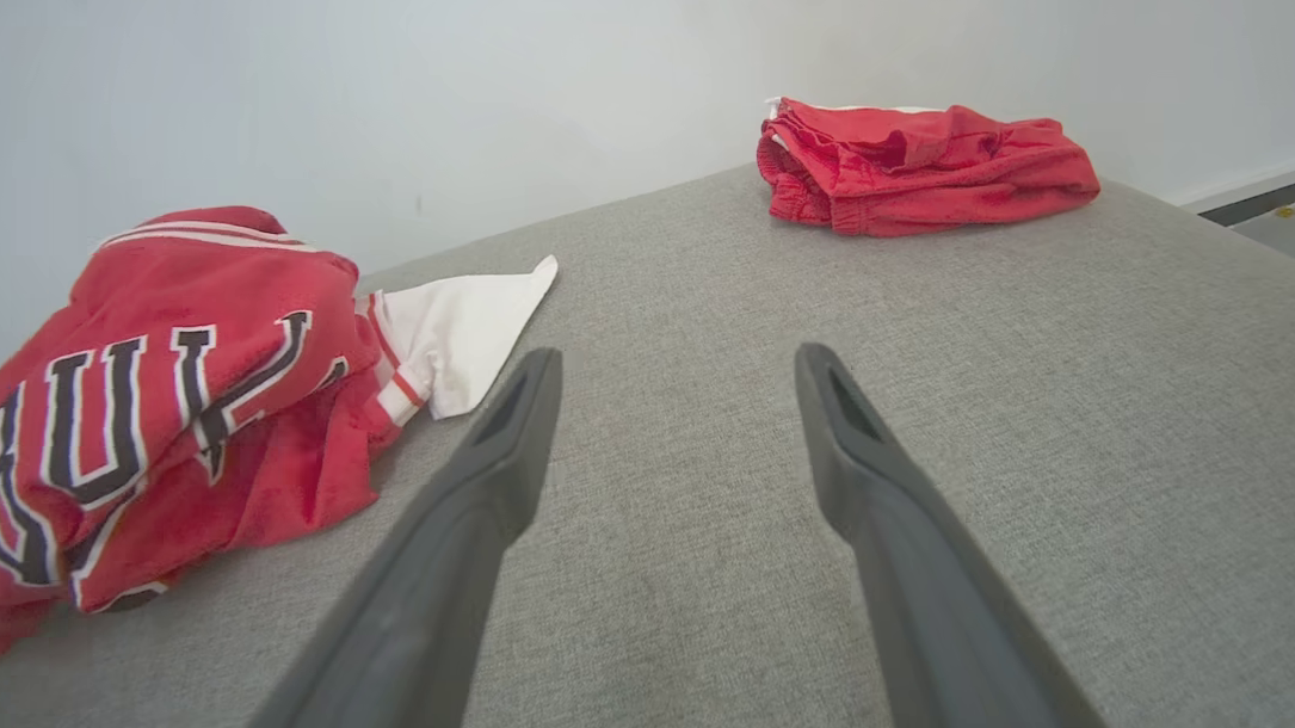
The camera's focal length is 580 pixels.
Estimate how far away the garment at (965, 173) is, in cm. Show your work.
Physical span ≈ 18.8 cm
Edge pixels: (757, 163), (1097, 180)
Span in the image = √((1097 - 757)² + (180 - 163)²) = 340 px
Depth = focal length × physical span / span in the image = 580 × 18.8 / 340 = 32.1 cm
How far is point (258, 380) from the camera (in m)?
0.194
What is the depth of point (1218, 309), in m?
0.235
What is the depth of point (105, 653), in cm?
19.2
